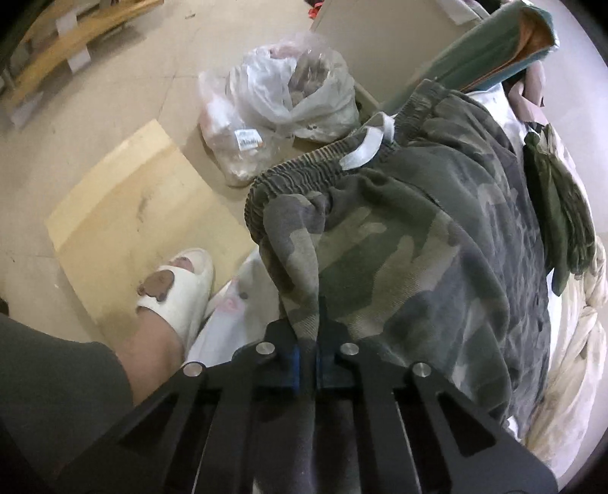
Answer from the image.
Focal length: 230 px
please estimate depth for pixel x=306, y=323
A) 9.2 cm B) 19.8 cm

A

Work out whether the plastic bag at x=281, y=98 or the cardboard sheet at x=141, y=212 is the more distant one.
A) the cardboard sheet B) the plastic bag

B

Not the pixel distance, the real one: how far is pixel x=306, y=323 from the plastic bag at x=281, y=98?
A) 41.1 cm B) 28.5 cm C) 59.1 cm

C

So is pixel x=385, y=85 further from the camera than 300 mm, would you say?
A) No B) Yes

B

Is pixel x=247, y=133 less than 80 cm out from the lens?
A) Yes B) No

A

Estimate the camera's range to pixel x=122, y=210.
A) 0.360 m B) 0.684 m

A

